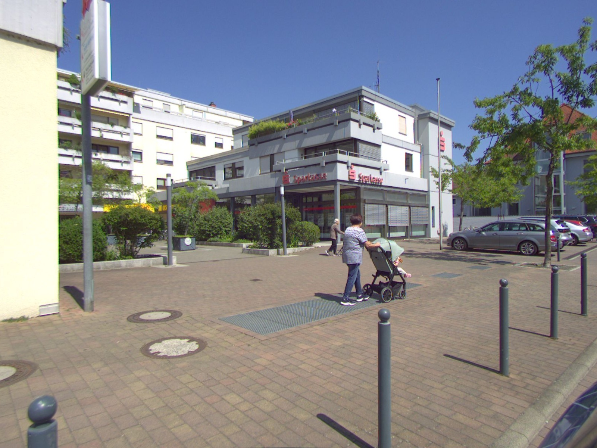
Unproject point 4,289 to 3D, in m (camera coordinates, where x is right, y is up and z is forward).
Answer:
(-4.07, -0.87, 5.01)

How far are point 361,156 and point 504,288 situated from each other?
634 inches

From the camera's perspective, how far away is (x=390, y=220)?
24.5m

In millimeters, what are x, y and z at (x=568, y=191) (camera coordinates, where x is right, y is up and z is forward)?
(24288, 2840, 34156)

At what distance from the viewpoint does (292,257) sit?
49.4ft

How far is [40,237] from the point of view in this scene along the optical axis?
17.5 feet

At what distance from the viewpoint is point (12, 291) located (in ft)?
16.7

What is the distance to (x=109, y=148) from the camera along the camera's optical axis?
35909mm

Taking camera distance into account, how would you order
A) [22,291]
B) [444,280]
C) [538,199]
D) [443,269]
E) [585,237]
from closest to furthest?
[22,291] < [444,280] < [443,269] < [585,237] < [538,199]

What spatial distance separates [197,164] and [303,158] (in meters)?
13.2

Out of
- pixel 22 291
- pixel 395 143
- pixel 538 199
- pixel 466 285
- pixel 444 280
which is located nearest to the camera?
pixel 22 291

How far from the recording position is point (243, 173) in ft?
98.0

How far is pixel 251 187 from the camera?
26.0 meters

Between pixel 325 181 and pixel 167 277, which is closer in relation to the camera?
pixel 167 277

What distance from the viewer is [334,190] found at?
20.9m

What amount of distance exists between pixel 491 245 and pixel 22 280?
17099 millimetres

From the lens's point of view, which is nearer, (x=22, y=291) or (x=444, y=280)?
(x=22, y=291)

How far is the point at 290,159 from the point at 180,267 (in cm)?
1565

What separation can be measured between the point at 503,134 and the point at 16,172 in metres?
13.2

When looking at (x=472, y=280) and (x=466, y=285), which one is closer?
(x=466, y=285)

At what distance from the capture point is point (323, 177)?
21.3 m

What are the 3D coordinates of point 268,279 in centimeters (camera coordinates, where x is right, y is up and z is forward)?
(-72, -128, 887)

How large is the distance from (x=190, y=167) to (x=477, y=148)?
92.9 ft
